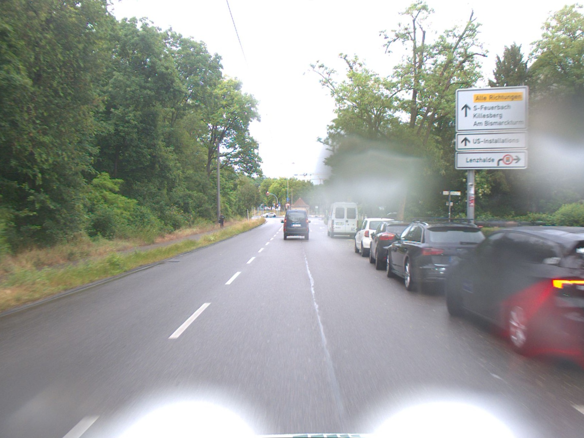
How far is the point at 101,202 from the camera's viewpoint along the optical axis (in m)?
36.1

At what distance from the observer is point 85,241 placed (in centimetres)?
2999

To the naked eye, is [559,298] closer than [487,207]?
Yes

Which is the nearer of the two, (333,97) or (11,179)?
(11,179)

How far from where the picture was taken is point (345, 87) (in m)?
33.2

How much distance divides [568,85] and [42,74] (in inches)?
1138

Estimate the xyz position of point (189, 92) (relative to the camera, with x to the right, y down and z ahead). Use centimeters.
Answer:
(-883, -1046, 5113)

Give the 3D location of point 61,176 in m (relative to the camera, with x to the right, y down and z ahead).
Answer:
(-9.59, -1.70, 24.83)

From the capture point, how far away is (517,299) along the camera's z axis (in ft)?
22.9

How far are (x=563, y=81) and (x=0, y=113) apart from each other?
31.1 meters

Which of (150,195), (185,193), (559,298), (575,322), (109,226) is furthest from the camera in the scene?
(185,193)

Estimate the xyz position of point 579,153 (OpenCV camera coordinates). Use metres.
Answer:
(19.28, -4.18, 39.04)

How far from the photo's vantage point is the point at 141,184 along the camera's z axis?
5246 centimetres

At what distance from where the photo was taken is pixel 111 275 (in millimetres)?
15922

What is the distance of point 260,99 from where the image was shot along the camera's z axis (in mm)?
76054

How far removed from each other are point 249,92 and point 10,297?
6593 centimetres

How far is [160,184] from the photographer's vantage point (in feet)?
149

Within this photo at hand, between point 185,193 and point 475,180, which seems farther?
point 185,193

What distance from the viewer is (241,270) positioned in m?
16.4

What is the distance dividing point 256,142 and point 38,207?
177 ft

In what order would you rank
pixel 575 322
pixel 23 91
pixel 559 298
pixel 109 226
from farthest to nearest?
1. pixel 109 226
2. pixel 23 91
3. pixel 559 298
4. pixel 575 322

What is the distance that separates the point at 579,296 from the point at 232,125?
71375 millimetres

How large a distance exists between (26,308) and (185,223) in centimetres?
4472
